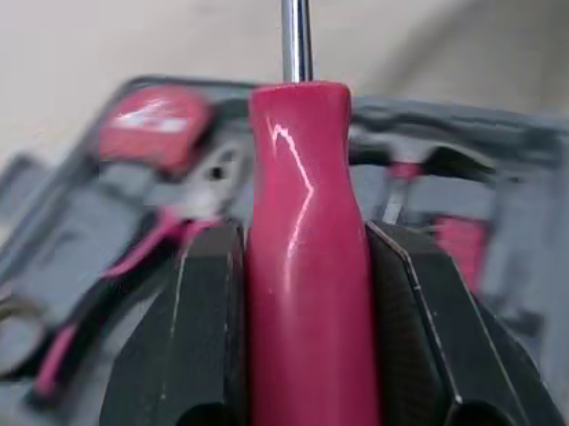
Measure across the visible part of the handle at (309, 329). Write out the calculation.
True size ≈ 1.8 cm
Edges: (250, 332), (372, 326)
Size in pixels = √((372 - 250)² + (332 - 326)²) = 122 px
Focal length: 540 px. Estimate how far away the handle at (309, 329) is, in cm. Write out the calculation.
Distance from the camera = focal length × true size / size in pixels = 540 × 1.8 / 122 = 8.0 cm
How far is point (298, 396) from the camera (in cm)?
7.2
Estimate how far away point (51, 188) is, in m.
0.274
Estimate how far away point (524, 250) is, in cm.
20.7
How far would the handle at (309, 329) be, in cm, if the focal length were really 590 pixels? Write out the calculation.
Distance from the camera = focal length × true size / size in pixels = 590 × 1.8 / 122 = 8.7 cm
